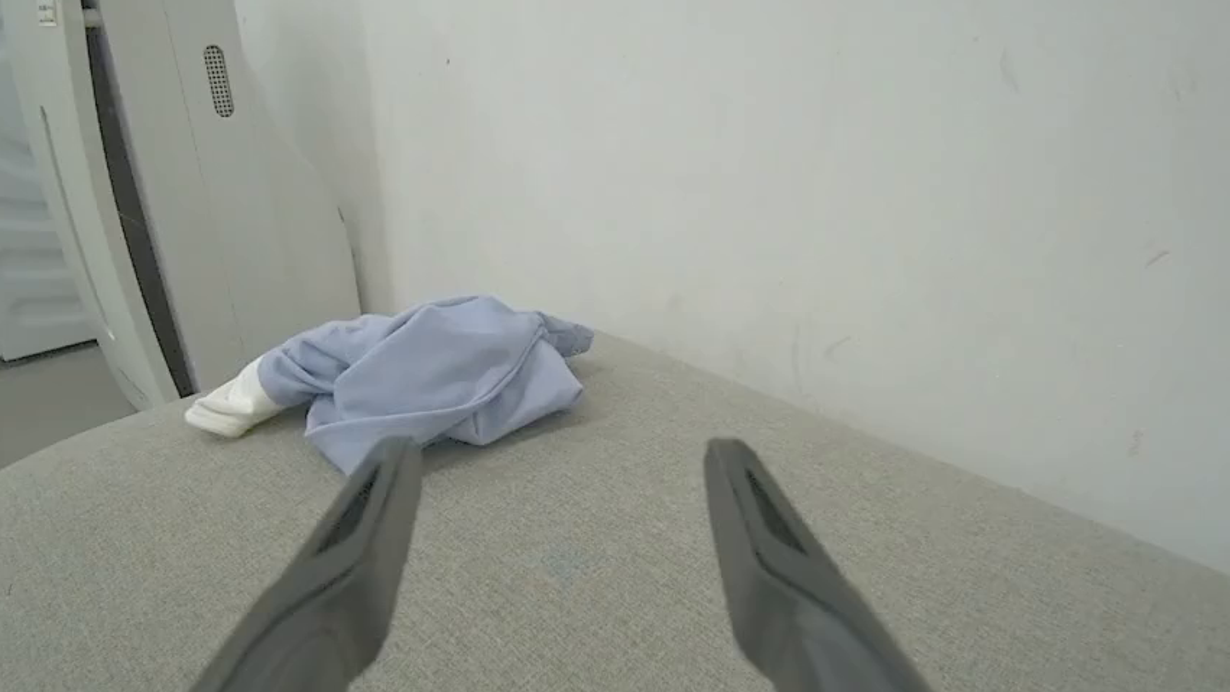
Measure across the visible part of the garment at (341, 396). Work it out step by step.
True size ≈ 27.2 cm
Opposite edges: (197, 425), (591, 346)
Apparent size = √((591 - 197)² + (425 - 346)²) = 402 px
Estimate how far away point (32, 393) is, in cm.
136.0
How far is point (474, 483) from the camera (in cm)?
39.0
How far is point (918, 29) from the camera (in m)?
0.506
